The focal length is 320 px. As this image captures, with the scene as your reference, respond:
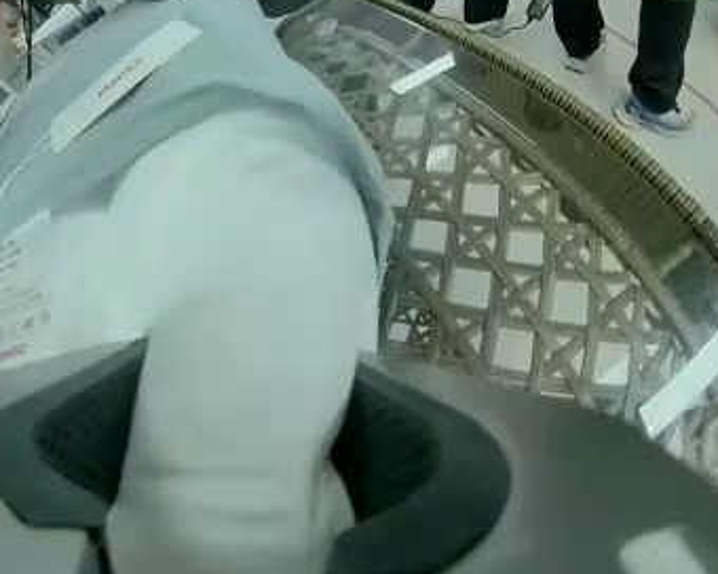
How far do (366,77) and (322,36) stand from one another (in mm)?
104

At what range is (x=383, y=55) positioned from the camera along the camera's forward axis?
281mm

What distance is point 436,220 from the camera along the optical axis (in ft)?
0.741

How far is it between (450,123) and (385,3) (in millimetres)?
206

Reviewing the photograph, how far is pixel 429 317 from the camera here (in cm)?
20.9

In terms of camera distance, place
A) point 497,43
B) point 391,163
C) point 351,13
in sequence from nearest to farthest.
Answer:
1. point 391,163
2. point 351,13
3. point 497,43

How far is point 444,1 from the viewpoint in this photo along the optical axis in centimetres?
121.7

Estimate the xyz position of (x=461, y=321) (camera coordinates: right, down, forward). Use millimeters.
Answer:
(61, 21, 205)

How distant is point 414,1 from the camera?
113.6 cm

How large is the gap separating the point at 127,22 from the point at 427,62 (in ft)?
0.932

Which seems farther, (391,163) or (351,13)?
(351,13)

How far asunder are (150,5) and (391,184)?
26.4 centimetres

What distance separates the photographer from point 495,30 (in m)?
1.105

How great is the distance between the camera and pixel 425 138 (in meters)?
0.246

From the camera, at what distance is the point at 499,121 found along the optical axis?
0.771 ft

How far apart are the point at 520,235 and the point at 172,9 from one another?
305 mm

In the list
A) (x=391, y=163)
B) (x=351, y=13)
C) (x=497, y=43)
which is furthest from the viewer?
(x=497, y=43)

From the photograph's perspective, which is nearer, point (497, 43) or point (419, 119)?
point (419, 119)

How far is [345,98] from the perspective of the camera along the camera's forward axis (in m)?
0.276

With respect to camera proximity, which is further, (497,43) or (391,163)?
(497,43)

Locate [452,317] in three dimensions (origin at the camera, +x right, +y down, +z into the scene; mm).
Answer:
(56, 19, 206)

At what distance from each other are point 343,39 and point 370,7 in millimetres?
64

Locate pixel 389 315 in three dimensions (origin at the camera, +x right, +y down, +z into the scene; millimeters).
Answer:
(19, 18, 214)
